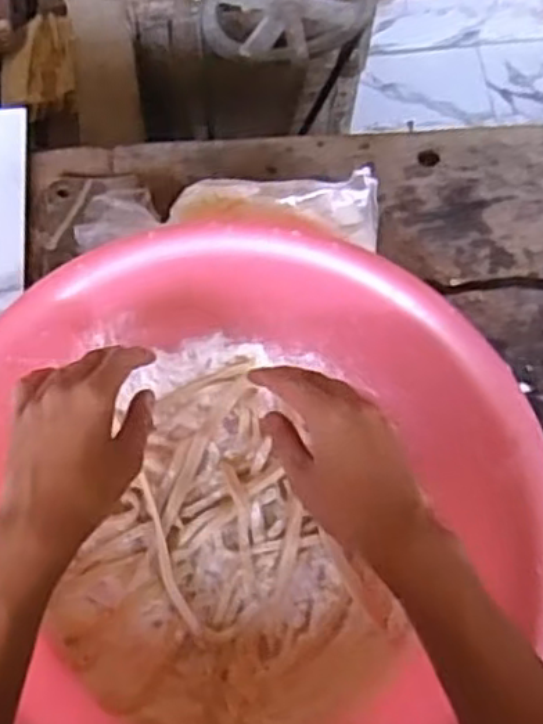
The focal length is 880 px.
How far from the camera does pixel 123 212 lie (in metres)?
0.73

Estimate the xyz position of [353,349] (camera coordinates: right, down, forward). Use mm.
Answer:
(61, -9, 681)

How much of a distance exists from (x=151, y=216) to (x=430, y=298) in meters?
0.25

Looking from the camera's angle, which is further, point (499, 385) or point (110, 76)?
point (110, 76)

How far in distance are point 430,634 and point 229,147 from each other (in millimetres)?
472

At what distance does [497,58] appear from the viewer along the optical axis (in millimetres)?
1849

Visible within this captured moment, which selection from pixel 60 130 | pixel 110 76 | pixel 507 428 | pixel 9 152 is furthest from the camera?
pixel 60 130

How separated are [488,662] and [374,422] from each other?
15.0cm

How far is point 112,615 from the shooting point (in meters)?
0.65

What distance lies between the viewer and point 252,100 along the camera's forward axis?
4.013 ft

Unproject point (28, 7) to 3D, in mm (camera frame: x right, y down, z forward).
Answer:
(-370, -538, 1304)

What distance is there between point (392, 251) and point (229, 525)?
28.0 cm

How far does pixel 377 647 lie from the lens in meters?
0.65

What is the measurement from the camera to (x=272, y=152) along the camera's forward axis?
79.8 cm

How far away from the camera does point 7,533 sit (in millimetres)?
462

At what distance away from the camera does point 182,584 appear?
655mm

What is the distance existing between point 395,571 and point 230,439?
218 mm

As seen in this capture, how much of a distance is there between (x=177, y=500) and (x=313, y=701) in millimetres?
174

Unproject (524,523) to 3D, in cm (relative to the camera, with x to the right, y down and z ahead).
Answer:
(16.2, 10.6, 59.1)

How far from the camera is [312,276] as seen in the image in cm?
65.3

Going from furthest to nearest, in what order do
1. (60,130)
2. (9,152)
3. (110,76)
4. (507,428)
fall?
(60,130), (110,76), (9,152), (507,428)

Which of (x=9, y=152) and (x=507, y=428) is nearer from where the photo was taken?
(x=507, y=428)
